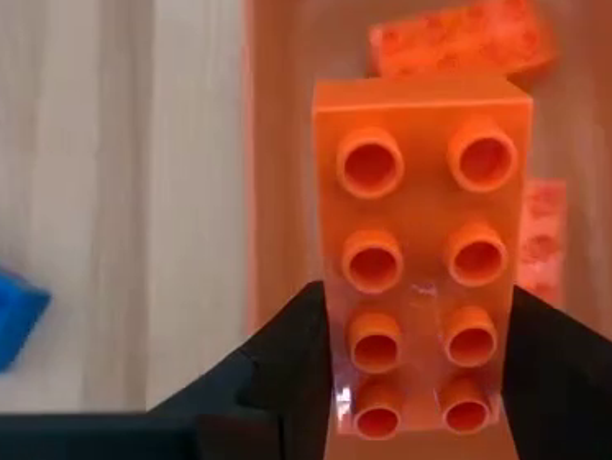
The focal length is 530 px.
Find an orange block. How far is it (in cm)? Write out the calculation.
Location: (484, 36)
Endpoints: (377, 67), (543, 24)
Apparent span = √((543 − 377)² + (67 − 24)²) = 171 px
Physical span ≈ 6.3 cm
Distance from the camera = focal length × physical span / apparent span = 530 × 6.3 / 171 = 19.5 cm
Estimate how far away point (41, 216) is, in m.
0.203
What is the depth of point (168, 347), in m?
0.192
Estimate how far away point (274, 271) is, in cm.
17.8
